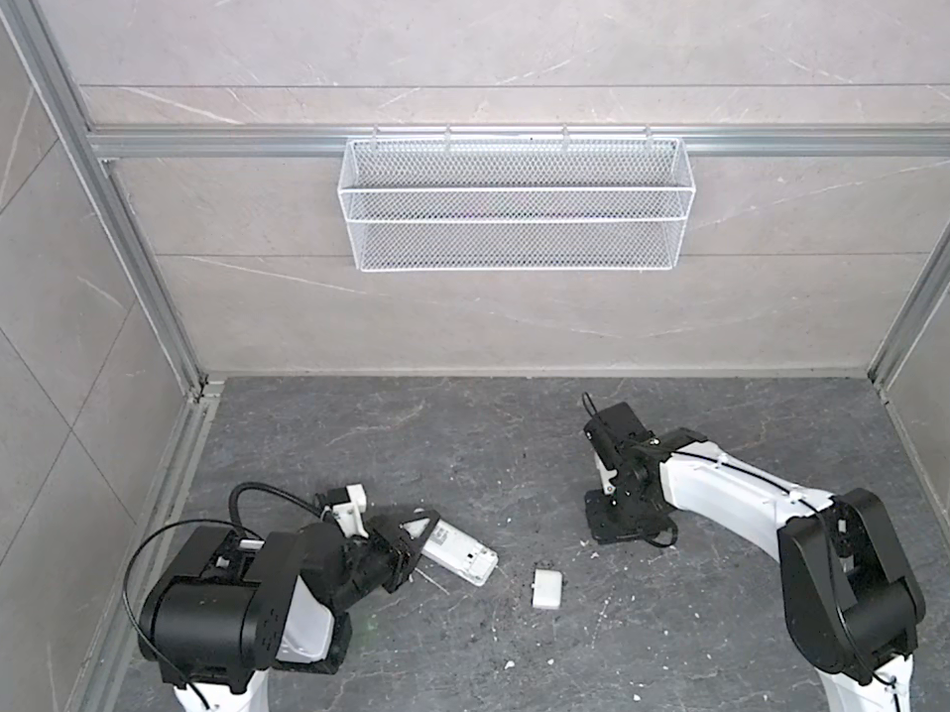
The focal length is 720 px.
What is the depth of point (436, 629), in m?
0.942
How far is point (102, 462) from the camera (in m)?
1.000
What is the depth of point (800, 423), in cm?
117.1
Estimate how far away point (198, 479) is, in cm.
110.0
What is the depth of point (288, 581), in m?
0.598
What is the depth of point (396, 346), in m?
1.223
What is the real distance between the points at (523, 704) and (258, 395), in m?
0.676
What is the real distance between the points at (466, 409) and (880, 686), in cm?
74.8
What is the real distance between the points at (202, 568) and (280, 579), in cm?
6.3
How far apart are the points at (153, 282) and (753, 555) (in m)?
0.967
